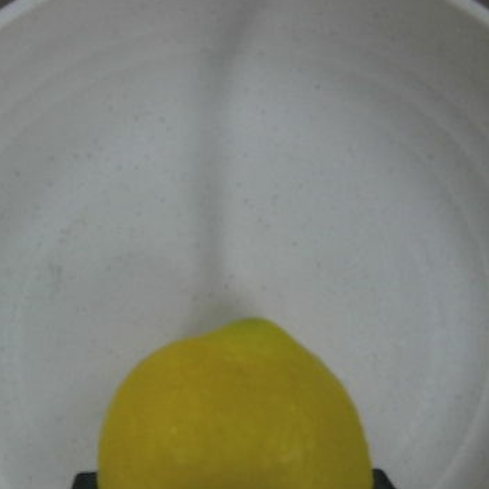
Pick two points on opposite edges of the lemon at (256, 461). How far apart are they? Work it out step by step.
Physical size: about 5.8 cm
Opposite edges: (99, 461), (369, 461)
Size in the image = 369 - 99 = 270 px
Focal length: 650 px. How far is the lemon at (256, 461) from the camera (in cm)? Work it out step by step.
Distance from the camera = focal length * physical size / size in the image = 650 * 5.8 / 270 = 14.0 cm
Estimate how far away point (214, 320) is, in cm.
17.4
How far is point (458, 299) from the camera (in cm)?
17.6
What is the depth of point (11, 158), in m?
0.16
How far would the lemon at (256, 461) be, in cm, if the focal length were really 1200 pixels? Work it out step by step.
Distance from the camera = focal length * physical size / size in the image = 1200 * 5.8 / 270 = 25.8 cm
